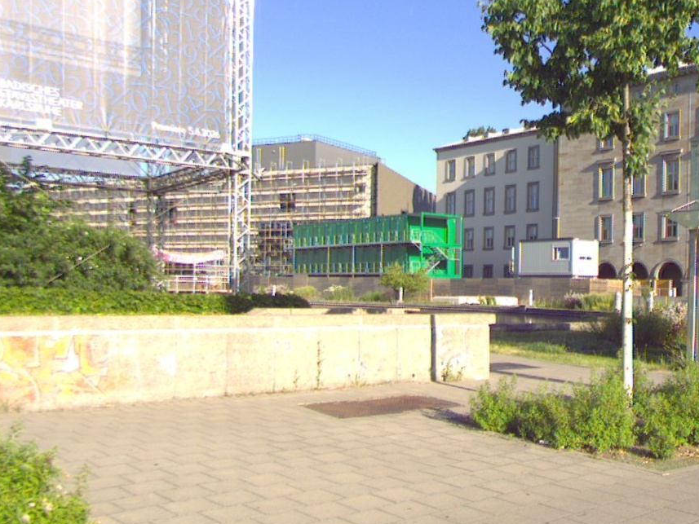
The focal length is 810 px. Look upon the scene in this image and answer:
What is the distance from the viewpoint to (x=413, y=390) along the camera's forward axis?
10.0 metres

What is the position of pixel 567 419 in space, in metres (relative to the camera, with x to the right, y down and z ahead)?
(1.94, 1.35, 6.99)

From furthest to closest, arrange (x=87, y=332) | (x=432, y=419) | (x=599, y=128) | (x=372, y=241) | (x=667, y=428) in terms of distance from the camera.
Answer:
(x=372, y=241) > (x=87, y=332) > (x=432, y=419) > (x=599, y=128) > (x=667, y=428)

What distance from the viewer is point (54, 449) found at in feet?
22.0

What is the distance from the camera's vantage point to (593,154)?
73078 mm

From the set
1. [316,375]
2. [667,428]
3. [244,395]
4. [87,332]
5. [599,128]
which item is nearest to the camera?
[667,428]

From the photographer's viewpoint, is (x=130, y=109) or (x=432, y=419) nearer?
(x=432, y=419)

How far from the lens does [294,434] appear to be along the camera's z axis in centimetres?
738

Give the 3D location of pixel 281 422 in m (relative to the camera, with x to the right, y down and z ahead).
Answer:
(-0.62, 1.48, 7.91)

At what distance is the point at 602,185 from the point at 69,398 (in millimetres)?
68946

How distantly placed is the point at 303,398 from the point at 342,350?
1.32 metres

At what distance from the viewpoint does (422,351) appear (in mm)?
11281

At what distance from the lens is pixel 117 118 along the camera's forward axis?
15935 millimetres

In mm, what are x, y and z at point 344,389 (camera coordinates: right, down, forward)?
(-39, 1523, 10128)

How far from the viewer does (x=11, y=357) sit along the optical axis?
8.58m

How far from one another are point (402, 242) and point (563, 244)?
63.7 ft

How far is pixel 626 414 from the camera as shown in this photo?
22.9 feet

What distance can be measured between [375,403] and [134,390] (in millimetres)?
2605

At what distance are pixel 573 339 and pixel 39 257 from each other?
1127 cm

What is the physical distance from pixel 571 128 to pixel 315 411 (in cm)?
395

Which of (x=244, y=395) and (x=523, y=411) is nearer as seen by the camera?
(x=523, y=411)

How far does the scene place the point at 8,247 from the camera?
15792 millimetres
